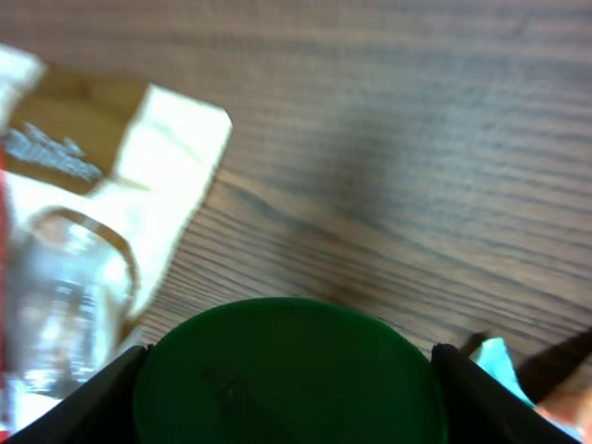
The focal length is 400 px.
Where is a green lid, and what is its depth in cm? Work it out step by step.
Position in the image: (281, 369)
Edge pixels: (142, 370), (429, 371)
Size in pixels = √((429 - 142)² + (371 - 370)²) = 287 px
True size ≈ 5.9 cm
Depth = focal length × true size / size in pixels = 400 × 5.9 / 287 = 8.2 cm
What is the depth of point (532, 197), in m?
0.18
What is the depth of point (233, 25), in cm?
19.8
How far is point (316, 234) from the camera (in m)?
0.20
